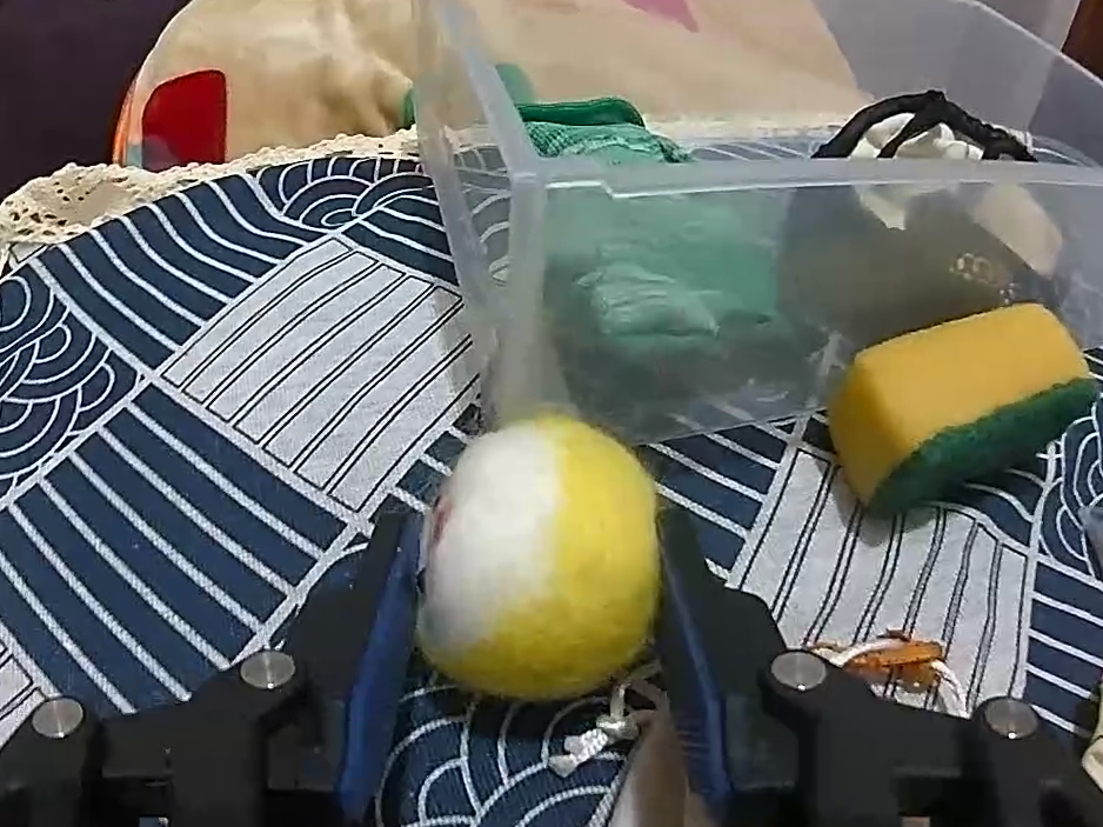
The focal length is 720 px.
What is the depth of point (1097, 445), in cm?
16.6
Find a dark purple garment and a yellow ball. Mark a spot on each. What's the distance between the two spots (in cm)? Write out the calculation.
Dark purple garment: pixel (54, 55), depth: about 47.2 cm
Yellow ball: pixel (537, 602), depth: about 9.5 cm
Gap in the image plane: about 49.5 cm
Depth gap = 47.2 - 9.5 = 37.7 cm
Straight-line distance = sqrt(gap in the image plane^2 + depth gap^2) = sqrt(49.5^2 + 37.7^2) = 62.2 cm
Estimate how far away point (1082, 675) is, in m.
0.120
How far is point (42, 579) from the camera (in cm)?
12.6
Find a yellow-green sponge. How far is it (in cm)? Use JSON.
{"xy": [956, 401], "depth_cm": 13.2}
